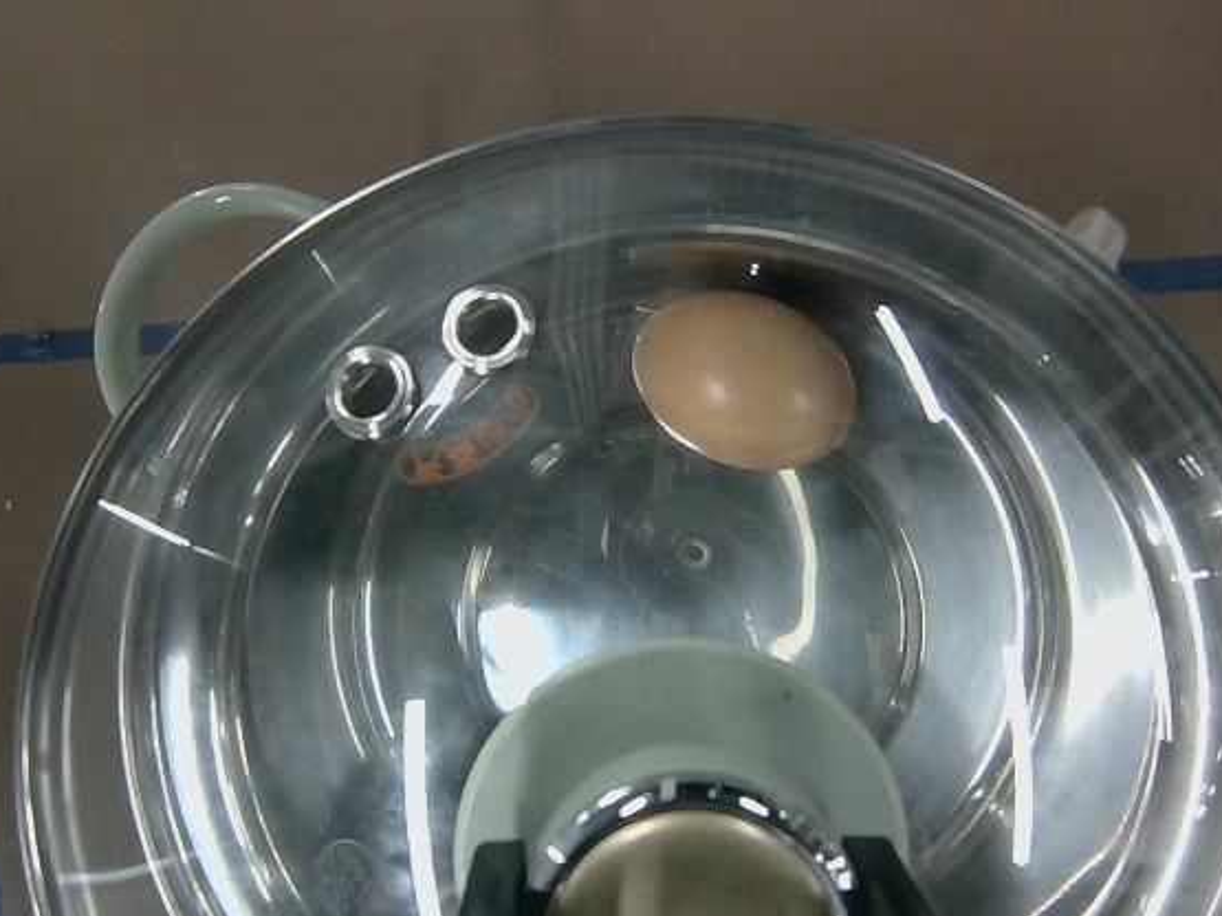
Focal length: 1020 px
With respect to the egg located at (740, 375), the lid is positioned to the left in the frame.
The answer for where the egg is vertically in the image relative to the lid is up.
